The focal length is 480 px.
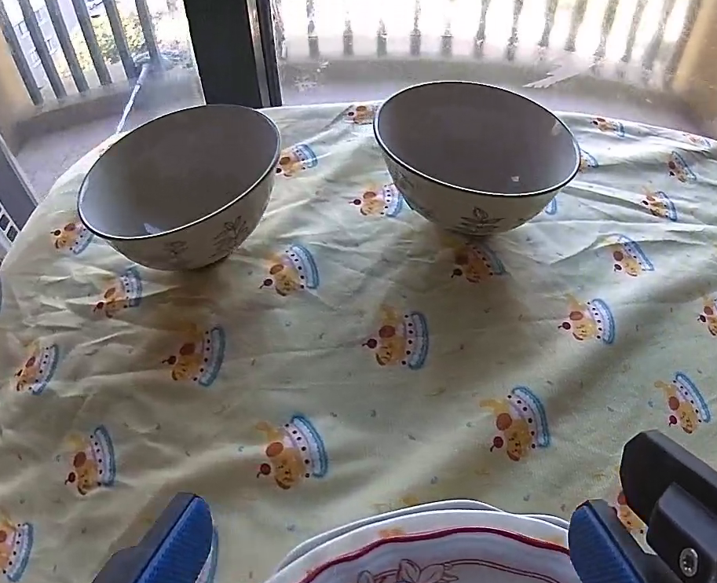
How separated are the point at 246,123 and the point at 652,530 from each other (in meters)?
0.301

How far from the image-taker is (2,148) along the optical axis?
112.4cm

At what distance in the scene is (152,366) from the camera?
0.259m

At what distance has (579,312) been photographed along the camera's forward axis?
0.900ft

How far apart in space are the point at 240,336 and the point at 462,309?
0.129 meters

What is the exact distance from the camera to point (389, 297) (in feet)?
0.931

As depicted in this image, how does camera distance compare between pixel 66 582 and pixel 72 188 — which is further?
pixel 72 188

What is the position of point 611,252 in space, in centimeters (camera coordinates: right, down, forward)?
(17.6, -3.2, 30.6)

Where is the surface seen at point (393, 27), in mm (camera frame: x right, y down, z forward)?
(38, -336, 545)

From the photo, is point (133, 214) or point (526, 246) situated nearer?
point (133, 214)

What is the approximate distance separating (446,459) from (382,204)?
18.3 centimetres

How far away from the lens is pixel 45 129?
1849mm

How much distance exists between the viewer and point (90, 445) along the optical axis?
0.757 ft

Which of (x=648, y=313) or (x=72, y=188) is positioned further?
(x=72, y=188)

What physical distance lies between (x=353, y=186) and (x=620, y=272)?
19.6 centimetres

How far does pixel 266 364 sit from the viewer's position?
0.846 feet

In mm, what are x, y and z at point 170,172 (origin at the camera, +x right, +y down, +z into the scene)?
(-126, -83, 302)

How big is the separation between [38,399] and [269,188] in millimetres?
190

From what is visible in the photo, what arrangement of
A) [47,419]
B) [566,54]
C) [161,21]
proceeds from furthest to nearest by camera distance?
1. [161,21]
2. [566,54]
3. [47,419]

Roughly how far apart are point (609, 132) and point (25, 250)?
0.509 metres

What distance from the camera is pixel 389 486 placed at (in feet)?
0.700

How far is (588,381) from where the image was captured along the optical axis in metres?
0.243

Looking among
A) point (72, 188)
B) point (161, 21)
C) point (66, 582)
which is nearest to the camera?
point (66, 582)
